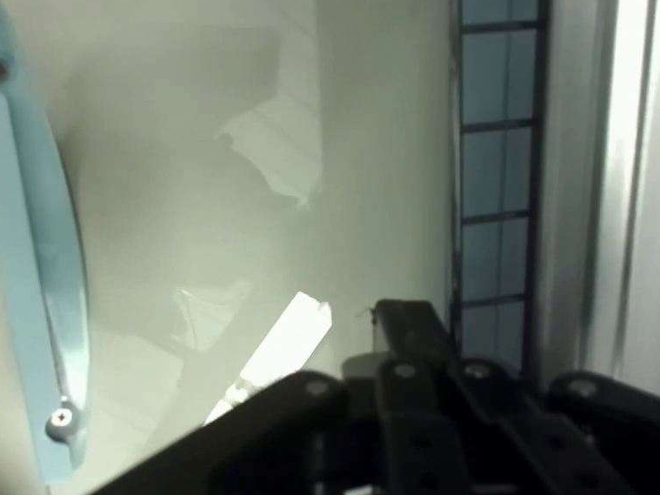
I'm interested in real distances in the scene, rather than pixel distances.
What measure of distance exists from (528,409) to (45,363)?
12.8cm

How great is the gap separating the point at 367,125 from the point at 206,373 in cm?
11.0

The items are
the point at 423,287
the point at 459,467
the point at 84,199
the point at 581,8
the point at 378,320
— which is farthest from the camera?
the point at 423,287

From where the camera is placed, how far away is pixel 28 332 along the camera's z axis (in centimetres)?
16.8

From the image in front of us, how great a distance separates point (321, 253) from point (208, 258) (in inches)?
1.67

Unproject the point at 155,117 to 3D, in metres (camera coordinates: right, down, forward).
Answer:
(-0.058, -0.043, 0.209)

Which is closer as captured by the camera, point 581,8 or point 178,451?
point 178,451

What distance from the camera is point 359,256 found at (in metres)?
0.245

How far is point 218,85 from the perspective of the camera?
0.697 ft

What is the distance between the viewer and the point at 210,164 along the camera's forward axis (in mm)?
219

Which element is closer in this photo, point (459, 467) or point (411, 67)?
point (459, 467)

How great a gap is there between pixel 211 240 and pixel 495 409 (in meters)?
0.136

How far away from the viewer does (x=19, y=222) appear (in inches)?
6.28

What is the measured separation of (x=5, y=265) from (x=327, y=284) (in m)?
0.118

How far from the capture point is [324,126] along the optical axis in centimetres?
22.7

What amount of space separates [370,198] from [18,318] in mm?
128

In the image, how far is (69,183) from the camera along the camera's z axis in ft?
0.678

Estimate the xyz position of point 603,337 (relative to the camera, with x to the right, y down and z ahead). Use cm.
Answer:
(8.4, 2.8, 20.3)

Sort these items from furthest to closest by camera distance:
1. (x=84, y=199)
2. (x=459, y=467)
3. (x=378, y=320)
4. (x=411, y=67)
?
1. (x=411, y=67)
2. (x=84, y=199)
3. (x=378, y=320)
4. (x=459, y=467)

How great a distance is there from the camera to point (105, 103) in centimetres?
20.4

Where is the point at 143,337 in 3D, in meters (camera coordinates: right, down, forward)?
(-0.068, 0.033, 0.228)

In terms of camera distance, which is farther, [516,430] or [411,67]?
[411,67]

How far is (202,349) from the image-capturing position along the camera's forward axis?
0.236 m
